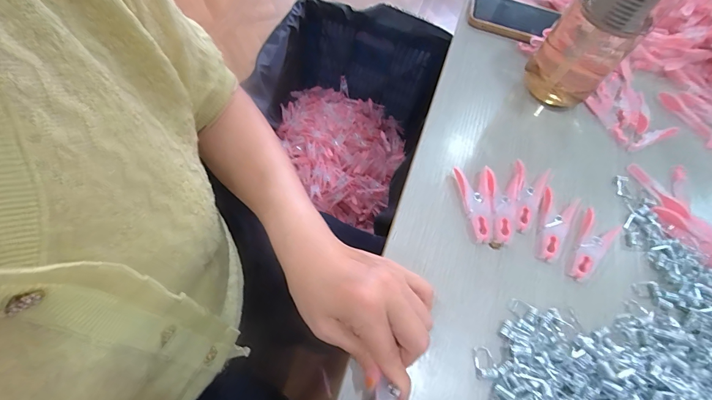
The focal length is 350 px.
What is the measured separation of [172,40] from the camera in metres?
0.249

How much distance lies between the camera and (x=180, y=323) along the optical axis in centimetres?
26.0

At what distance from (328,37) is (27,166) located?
3.430 ft

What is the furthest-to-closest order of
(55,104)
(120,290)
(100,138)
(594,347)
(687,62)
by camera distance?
(687,62)
(594,347)
(120,290)
(100,138)
(55,104)

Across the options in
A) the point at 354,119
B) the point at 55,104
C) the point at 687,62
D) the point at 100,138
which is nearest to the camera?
the point at 55,104

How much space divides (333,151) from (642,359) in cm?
77.8

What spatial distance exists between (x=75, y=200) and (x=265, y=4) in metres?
1.698

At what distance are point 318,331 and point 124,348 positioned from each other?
12.2 centimetres

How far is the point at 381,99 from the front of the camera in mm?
1215

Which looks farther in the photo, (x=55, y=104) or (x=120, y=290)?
(x=120, y=290)

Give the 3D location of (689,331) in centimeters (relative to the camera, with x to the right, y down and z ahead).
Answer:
(28.9, 11.4, 30.4)

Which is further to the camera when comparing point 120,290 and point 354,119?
point 354,119

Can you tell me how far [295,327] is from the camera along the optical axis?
21.19 inches

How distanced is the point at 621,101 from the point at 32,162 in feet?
1.848

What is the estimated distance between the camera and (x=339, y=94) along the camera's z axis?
3.977ft

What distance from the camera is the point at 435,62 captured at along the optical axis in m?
1.049

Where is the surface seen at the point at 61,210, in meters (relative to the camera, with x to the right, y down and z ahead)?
(-0.139, 0.005, 0.166)

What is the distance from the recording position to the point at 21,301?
158 millimetres

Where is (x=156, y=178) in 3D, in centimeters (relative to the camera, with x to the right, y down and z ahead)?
(-12.4, -1.3, 21.8)

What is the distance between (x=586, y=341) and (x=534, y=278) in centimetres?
6.1

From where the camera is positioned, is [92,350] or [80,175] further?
[92,350]

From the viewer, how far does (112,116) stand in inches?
7.38

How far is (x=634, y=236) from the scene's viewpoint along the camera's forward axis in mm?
351
